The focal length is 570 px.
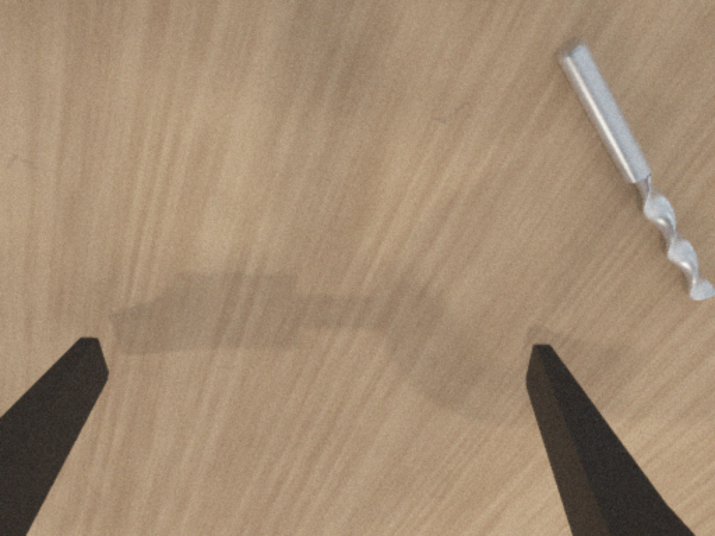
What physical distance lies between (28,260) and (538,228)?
103 millimetres

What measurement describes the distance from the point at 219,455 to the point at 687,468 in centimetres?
12.5

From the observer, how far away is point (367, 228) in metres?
0.111

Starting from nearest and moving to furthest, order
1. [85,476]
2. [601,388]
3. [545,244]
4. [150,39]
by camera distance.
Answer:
[150,39]
[545,244]
[601,388]
[85,476]

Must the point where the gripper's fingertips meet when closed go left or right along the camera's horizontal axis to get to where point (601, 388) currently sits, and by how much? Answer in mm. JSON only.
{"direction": "right", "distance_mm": 67}

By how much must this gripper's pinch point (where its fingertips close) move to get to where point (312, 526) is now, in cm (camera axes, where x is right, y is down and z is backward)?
(-0.5, 5.8, -4.8)

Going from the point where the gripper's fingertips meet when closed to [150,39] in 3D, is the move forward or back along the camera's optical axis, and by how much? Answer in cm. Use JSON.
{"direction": "back", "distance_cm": 3.2}

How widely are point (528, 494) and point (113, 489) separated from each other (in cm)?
11.7

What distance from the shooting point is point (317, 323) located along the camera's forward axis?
125mm

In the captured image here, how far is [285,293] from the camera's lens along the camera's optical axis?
0.121m

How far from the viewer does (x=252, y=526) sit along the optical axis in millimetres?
172

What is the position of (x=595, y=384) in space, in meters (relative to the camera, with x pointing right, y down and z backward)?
(0.056, 0.028, -0.135)

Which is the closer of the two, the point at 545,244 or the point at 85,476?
the point at 545,244

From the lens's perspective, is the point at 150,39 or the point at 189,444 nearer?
the point at 150,39

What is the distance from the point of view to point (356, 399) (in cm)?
13.9

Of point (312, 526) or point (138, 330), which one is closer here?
point (138, 330)

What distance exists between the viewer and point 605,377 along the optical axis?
0.438ft

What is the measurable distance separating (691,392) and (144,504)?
0.150 metres

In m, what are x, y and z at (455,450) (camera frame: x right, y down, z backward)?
(0.026, 0.048, -0.150)

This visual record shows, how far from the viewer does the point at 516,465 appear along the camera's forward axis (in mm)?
153

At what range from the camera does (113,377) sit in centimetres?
13.6

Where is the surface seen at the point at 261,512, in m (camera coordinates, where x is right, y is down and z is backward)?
(-0.028, 0.072, -0.168)

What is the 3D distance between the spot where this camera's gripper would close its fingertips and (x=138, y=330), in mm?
40

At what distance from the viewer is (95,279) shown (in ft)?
0.392

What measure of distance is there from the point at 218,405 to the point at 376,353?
0.140 feet

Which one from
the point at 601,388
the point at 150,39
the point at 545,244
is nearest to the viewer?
the point at 150,39

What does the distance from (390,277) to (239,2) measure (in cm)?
5.8
